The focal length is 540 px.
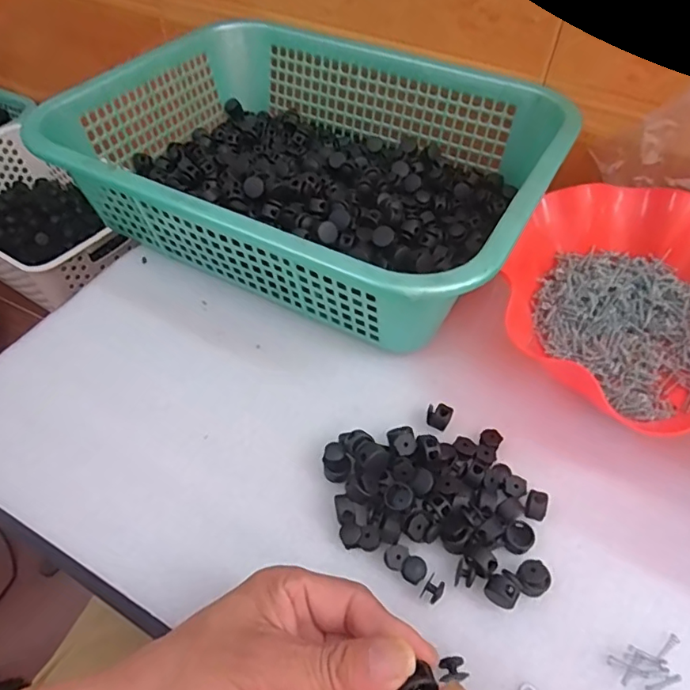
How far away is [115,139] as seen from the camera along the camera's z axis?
0.494 m

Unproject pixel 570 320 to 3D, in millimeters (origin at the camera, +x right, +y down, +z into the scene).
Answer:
(170, -18, 404)

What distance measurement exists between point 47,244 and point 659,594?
763mm

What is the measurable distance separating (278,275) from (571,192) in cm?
24.2

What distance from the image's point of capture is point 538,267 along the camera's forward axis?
1.380 ft

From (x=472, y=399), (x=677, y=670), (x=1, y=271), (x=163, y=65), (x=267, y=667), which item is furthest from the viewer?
(x=1, y=271)

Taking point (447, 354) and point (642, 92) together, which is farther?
point (642, 92)

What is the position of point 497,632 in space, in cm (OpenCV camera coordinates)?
(8.1, 15.2, 28.4)

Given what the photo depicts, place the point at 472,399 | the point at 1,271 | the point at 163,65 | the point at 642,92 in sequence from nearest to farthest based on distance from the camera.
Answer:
the point at 472,399
the point at 642,92
the point at 163,65
the point at 1,271

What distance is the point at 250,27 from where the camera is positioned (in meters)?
0.559

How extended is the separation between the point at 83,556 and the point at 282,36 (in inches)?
20.40

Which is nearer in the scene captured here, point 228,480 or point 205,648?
point 205,648

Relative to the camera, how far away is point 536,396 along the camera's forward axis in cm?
37.3

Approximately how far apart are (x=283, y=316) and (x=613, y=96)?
33.4 centimetres

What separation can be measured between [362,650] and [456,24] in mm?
498

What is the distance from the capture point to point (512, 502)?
315mm

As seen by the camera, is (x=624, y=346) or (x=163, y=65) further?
(x=163, y=65)

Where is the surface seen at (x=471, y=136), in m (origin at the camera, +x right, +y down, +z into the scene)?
(0.121, -0.199, 0.514)

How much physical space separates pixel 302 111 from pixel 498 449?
43.1 cm

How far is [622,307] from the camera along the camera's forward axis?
0.408m

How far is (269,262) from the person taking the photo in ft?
1.235

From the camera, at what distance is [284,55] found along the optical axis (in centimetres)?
57.4

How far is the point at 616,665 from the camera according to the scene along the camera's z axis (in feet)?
0.891
